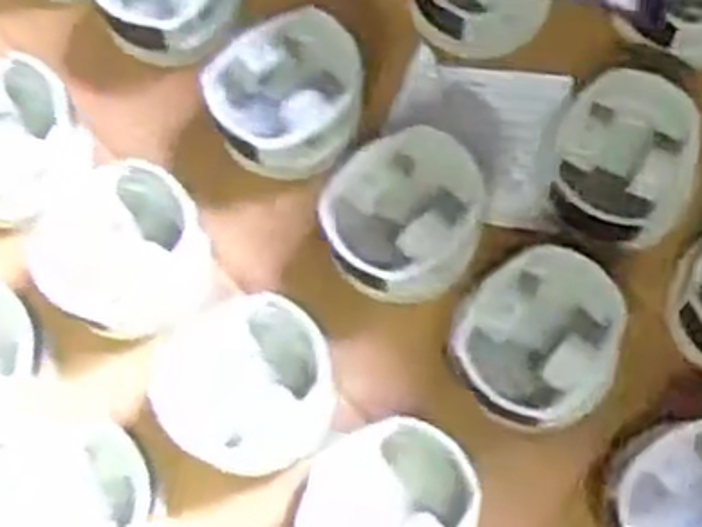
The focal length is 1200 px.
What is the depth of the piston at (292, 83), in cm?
60.7
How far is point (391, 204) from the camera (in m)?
0.555
